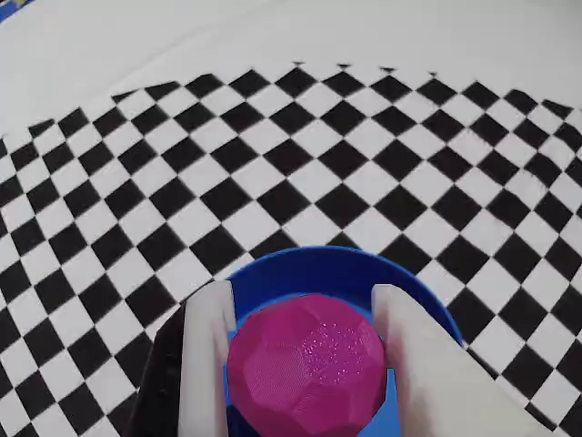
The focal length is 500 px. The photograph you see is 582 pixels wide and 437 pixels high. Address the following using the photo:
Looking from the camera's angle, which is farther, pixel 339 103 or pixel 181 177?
pixel 339 103

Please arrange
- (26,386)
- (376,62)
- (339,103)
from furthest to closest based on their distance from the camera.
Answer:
(376,62) → (339,103) → (26,386)

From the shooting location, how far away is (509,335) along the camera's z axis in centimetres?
20.3

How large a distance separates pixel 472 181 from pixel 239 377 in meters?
0.185

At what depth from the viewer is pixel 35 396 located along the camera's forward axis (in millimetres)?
179

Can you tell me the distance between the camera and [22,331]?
0.195m

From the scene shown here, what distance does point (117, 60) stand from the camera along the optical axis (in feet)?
0.988

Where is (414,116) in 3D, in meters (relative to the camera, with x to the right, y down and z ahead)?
(0.049, -0.055, 0.272)

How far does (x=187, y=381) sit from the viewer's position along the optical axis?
0.082 metres

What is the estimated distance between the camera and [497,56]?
12.11 inches

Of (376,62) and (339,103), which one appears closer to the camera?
(339,103)

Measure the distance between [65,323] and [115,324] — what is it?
1.12 inches

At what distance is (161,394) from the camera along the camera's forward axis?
7.8cm

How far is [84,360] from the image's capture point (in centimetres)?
19.2

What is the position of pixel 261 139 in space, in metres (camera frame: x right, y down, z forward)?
(-0.035, -0.040, 0.260)

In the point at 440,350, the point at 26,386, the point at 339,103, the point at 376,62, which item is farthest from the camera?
the point at 376,62

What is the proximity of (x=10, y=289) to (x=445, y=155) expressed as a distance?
243mm

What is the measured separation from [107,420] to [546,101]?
1.002 ft

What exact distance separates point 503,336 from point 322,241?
0.094 meters

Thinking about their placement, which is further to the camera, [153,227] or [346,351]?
[153,227]

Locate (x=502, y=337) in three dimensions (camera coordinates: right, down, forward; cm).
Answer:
(7.7, 5.4, 20.3)

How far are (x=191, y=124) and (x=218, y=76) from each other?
4.2cm

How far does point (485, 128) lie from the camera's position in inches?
10.61
